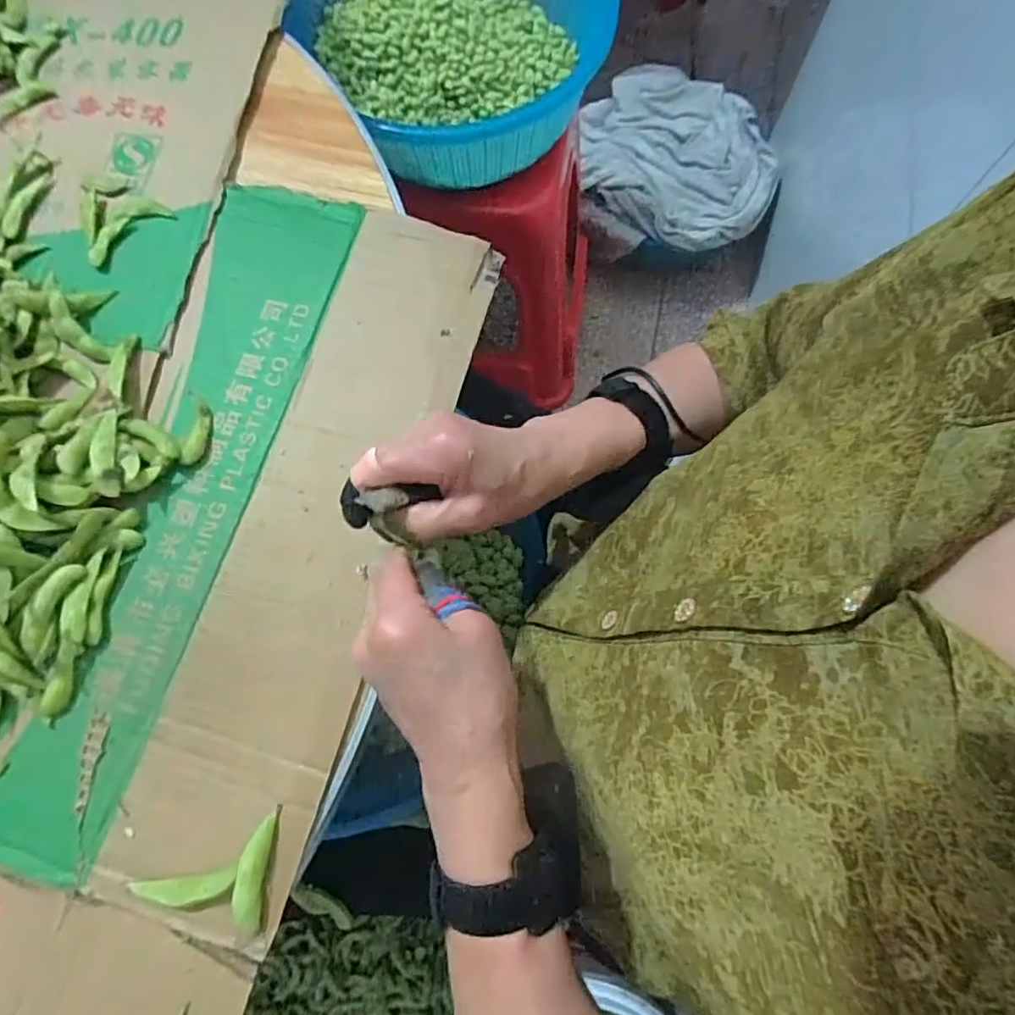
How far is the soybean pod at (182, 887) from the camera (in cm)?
33.1
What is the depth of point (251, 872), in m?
0.326
